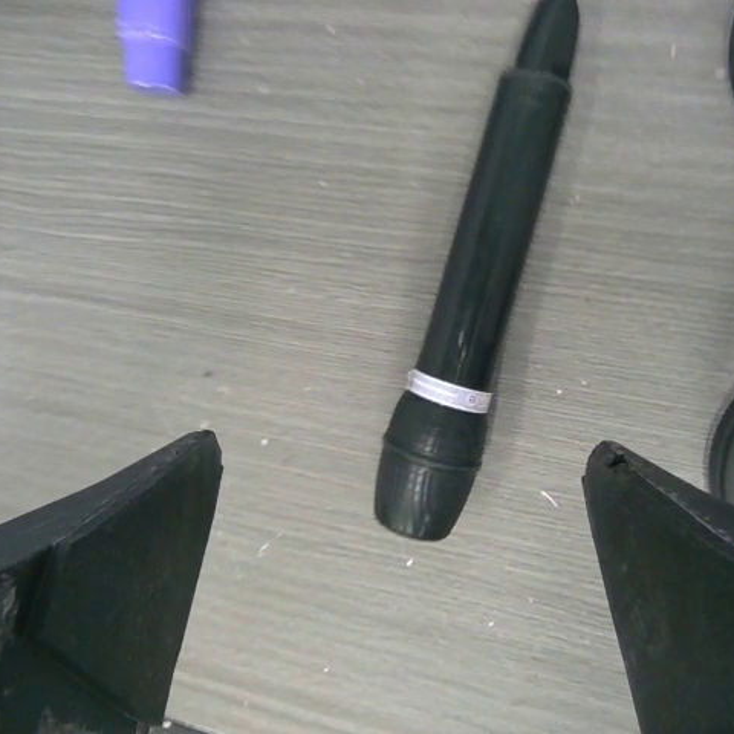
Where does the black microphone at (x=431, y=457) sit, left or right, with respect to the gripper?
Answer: Right, that's it.
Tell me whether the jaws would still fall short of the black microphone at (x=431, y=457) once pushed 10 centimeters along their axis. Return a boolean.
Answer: false
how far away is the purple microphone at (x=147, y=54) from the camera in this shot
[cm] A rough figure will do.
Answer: Close to 30 centimeters.
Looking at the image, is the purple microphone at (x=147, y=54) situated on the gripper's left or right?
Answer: Left, judging by the image.
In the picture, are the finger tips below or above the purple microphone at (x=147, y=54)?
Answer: In the picture, the finger tips are below the purple microphone at (x=147, y=54).
